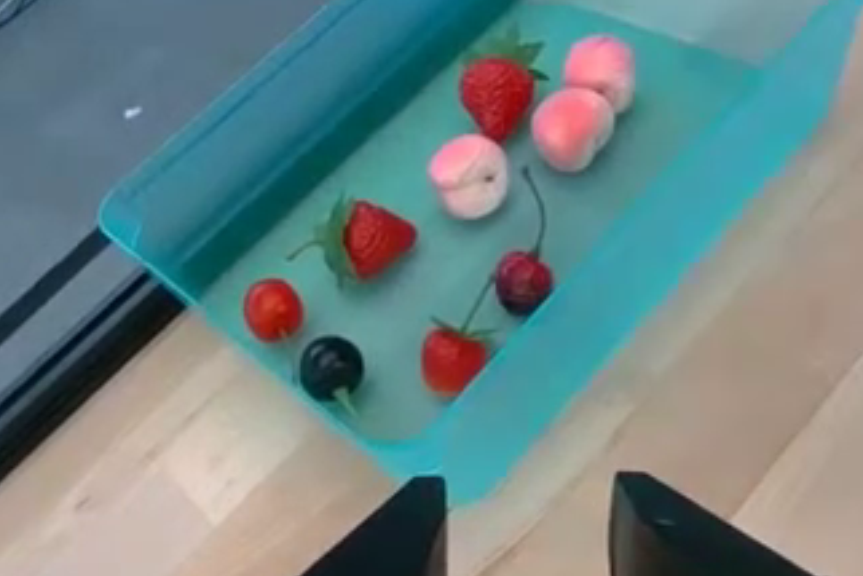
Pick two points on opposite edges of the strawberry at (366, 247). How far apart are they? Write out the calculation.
Actual size ≈ 3.4 cm
Opposite edges: (321, 225), (395, 262)
Size in pixels = sqrt((395 - 321)^2 + (262 - 225)^2) = 83 px
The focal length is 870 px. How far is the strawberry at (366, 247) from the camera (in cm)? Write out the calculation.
Distance from the camera = focal length * actual size / size in pixels = 870 * 3.4 / 83 = 35.6 cm
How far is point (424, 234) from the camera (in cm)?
37.4
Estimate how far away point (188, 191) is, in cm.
36.3
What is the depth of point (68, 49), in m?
2.215
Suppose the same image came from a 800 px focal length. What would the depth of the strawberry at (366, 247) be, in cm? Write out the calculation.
Distance from the camera = focal length * actual size / size in pixels = 800 * 3.4 / 83 = 32.8 cm
